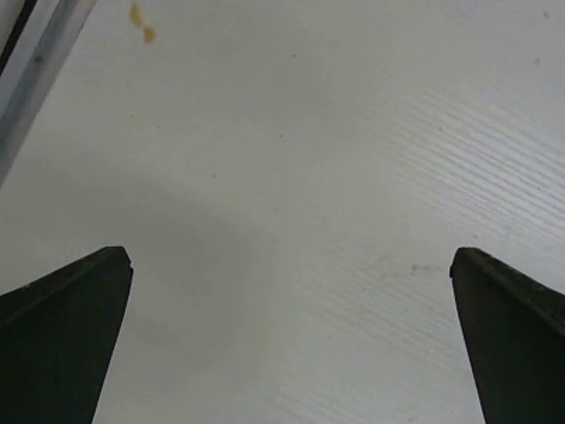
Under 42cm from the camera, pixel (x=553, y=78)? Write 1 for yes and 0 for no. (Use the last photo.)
1
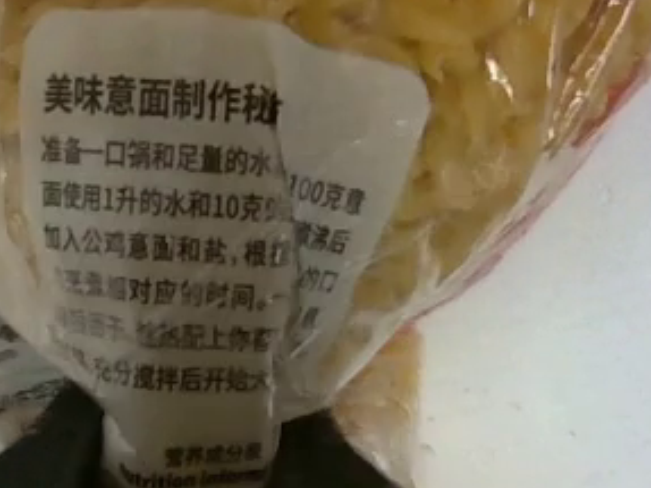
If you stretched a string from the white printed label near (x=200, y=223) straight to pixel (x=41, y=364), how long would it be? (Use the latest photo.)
It comes to 4cm.
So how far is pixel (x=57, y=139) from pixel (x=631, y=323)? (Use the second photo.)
My estimate is 12cm.
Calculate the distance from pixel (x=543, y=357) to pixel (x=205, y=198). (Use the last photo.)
~11cm
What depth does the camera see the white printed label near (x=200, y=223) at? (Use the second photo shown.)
9cm or so.
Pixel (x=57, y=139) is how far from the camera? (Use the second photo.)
Depth: 9cm.
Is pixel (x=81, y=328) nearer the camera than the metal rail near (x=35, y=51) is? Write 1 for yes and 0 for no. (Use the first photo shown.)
1
